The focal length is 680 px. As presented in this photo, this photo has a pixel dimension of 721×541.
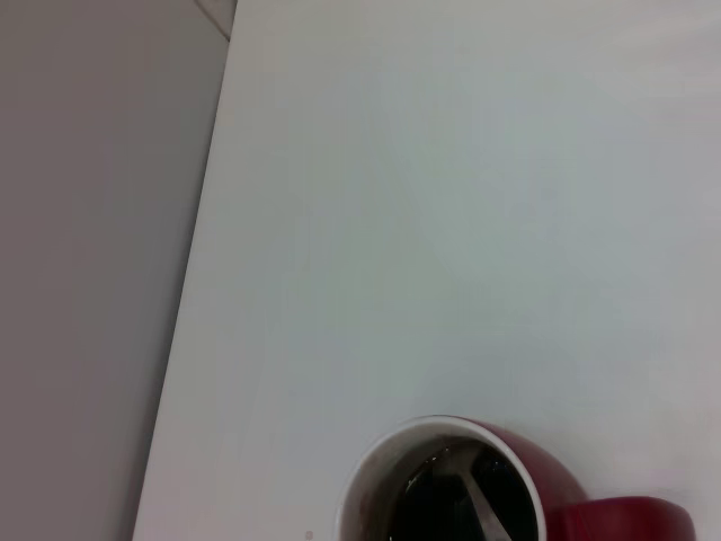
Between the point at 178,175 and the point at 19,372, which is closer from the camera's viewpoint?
the point at 19,372

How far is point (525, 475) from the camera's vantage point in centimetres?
23.0

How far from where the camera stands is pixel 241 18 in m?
0.573

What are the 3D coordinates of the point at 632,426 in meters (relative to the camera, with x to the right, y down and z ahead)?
(0.121, 0.067, 0.301)

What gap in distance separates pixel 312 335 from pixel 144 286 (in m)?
0.123

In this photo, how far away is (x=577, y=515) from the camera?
0.766 feet

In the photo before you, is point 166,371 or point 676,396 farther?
point 166,371

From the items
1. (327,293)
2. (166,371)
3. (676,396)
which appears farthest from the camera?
(166,371)

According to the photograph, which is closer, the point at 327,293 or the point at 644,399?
the point at 644,399

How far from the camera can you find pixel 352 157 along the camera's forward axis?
44.8 centimetres

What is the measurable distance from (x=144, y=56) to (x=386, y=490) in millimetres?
345

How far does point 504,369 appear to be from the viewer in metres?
0.339

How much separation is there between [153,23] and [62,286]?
8.39 inches

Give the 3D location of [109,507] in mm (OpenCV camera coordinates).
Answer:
(-141, 136, 401)

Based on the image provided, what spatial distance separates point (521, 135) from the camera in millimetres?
391

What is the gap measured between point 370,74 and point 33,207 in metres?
0.231

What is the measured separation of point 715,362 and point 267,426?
23.1 centimetres

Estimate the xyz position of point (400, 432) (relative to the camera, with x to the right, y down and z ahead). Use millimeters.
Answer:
(18, 61, 263)

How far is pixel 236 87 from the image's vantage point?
1.765ft

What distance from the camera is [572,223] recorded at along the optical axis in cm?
35.3

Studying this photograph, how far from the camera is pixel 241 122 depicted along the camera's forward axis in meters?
0.518

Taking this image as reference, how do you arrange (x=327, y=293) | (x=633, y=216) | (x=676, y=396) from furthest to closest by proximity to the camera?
(x=327, y=293)
(x=633, y=216)
(x=676, y=396)

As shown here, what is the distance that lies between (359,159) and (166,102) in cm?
15.3
